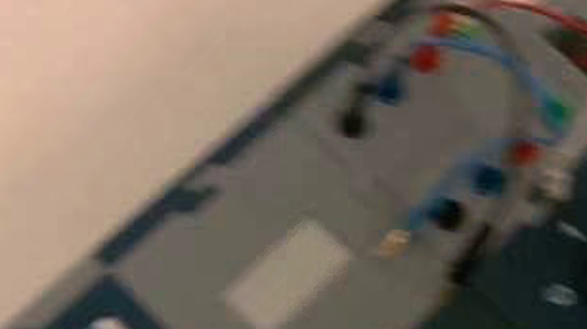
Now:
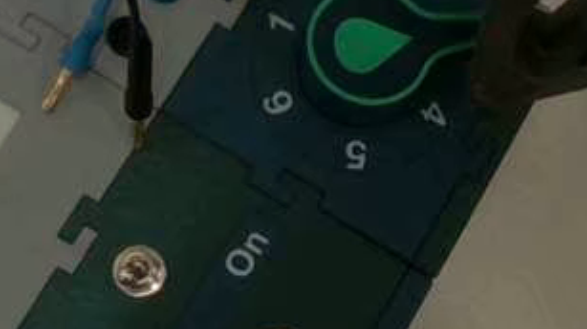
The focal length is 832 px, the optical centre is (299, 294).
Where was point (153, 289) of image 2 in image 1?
out of view
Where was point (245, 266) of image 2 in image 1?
out of view
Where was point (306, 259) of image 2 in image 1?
out of view
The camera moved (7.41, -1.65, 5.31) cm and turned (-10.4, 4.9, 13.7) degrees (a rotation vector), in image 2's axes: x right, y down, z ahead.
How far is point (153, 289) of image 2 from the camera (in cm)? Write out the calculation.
In image 1: out of view, so can't triangulate
Estimated depth ≈ 27.2 cm
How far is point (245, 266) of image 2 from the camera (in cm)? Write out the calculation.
In image 1: out of view, so can't triangulate
Estimated depth ≈ 27.7 cm
